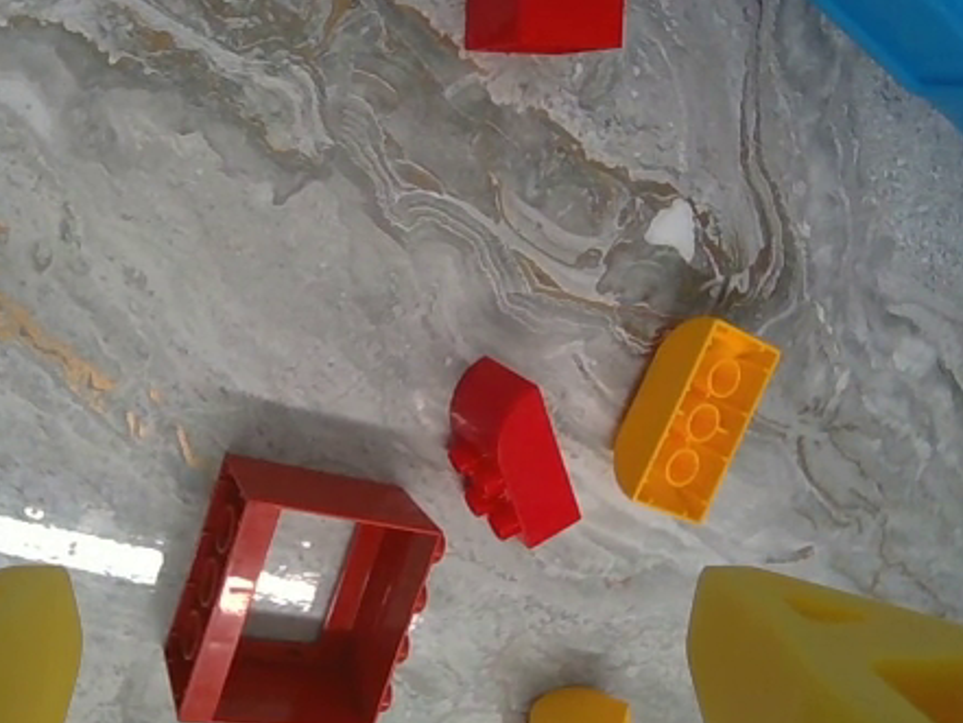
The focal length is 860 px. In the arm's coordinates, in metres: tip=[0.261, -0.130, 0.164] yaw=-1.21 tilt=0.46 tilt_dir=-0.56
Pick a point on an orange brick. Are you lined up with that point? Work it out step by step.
Orange brick: pixel (693, 416)
Going straight down, the gripper lands at: (177, 333)
Offset right in the picture ≈ 0.163 m
Offset up in the picture ≈ -0.038 m
Picture right, in the arm's axes = (cos(yaw), sin(yaw)) = (cos(-1.21), sin(-1.21)) = (0.353, -0.936)
Picture up, in the arm's axes = (-sin(yaw), cos(yaw)) = (0.936, 0.353)
Move = offset right × picture right + offset up × picture up = 0.163 × (0.353, -0.936) + (-0.038) × (0.936, 0.353) = (0.022, -0.166) m
Goal = tip + move = (0.261, -0.130) + (0.022, -0.166) = (0.283, -0.296) m
Length of the move = √(0.022² + (-0.166)²) = 0.167 m
Lined up (within 0.02 m)? 0.167 ≥ 0.02, so no
